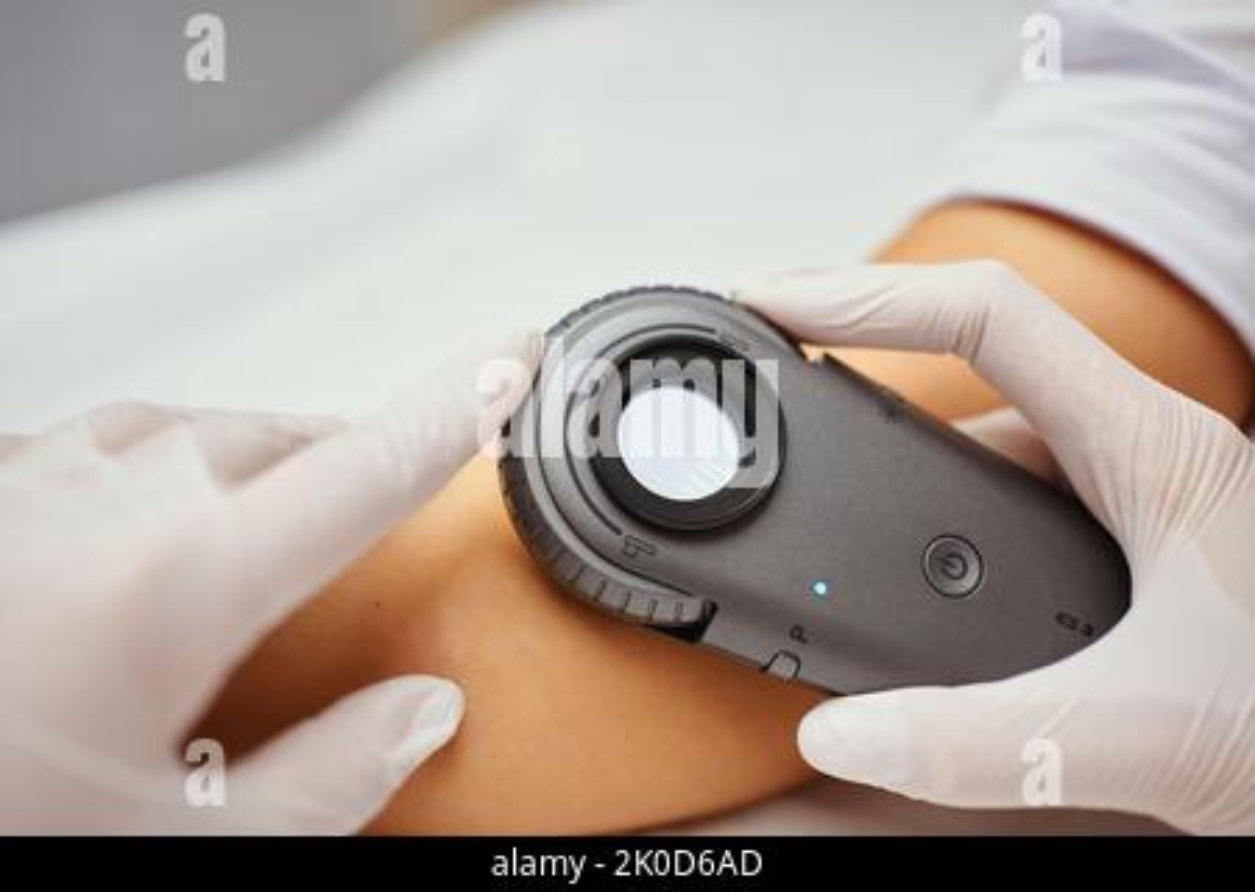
Q1. Estimate the camera's range to the handheld dermatoscope device.
A) 35 cm
B) 119 cm
C) 64 cm
D) 19 cm
A1. A

Q2. Pixel (595, 508) is how far from the camera?
A) 34 cm
B) 64 cm
A2. A

Q3. How far apart are the handheld dermatoscope device seen at (790, 505) and pixel (893, 611) in real space, point to point, in cm? Round it.
A3. 3 cm

Q4. Guess how far pixel (1133, 425) is from the lens.
A) 37 cm
B) 62 cm
C) 101 cm
A4. A

Q5. What's the depth of pixel (893, 611) in this frame?
A) 35 cm
B) 65 cm
A5. A

